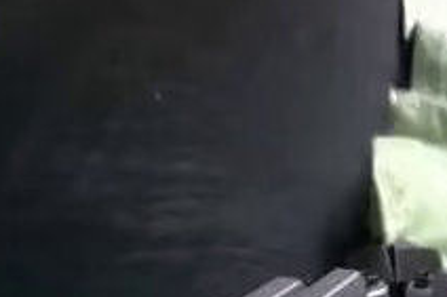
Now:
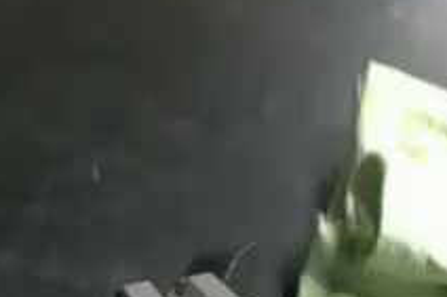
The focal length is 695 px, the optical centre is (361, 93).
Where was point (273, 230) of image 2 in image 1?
[305, 136]
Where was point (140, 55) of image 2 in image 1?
[187, 11]
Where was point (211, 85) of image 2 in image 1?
[249, 29]
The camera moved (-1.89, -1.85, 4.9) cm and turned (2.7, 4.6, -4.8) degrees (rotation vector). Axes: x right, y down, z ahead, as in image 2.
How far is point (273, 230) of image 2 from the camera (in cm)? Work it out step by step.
Match in image 1: (305, 136)
Lens distortion: small
With the camera's turn undone = (305, 136) rotated by (-2.7, -4.6, 4.8) degrees = (243, 162)
Disparity in y = 162 - 230 = -68 px
Pixels from centre = 162 - 93 = 69 px
Depth = (focal length * move down - pixels from centre * move ahead) / disparity = (695 * (-1.85) - 69 * 4.9) / (-68) = (-1285.75 - 338.1) / (-68) = -1623.85 / (-68) = 23.9 cm
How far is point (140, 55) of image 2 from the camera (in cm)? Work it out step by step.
Match in image 1: (187, 11)
Lens distortion: small
With the camera's turn undone = (187, 11) rotated by (-2.7, -4.6, 4.8) degrees = (134, 26)
Disparity in y = 26 - 55 = -29 px
Pixels from centre = 26 - 93 = -67 px
Depth = (focal length * move down - pixels from centre * move ahead) / disparity = (695 * (-1.85) - (-67) * 4.9) / (-29) = (-1285.75 - (-328.3)) / (-29) = -957.45 / (-29) = 33.0 cm
